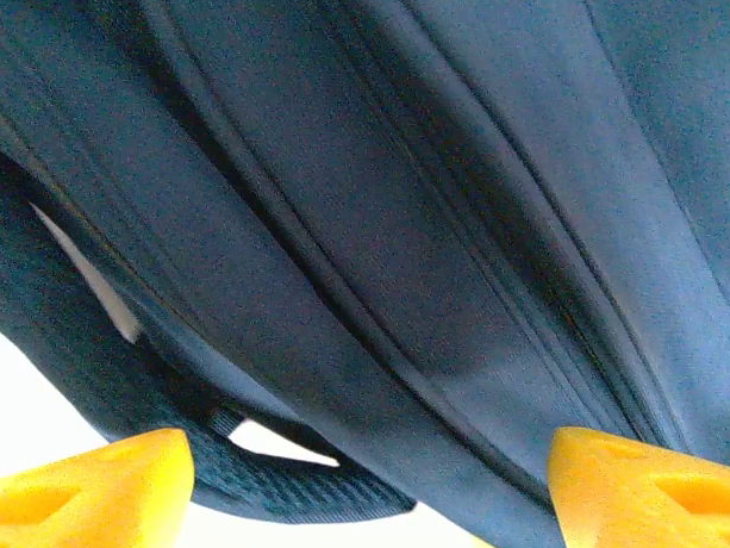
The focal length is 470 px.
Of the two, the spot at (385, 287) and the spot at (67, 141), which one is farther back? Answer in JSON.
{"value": "spot at (385, 287)"}

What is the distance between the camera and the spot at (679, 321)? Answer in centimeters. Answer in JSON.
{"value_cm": 12.2}

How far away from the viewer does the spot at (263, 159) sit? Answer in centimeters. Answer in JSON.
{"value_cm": 9.5}

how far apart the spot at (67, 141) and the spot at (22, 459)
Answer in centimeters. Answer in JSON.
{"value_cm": 11.2}

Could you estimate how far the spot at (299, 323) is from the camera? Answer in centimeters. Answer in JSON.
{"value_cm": 10.1}

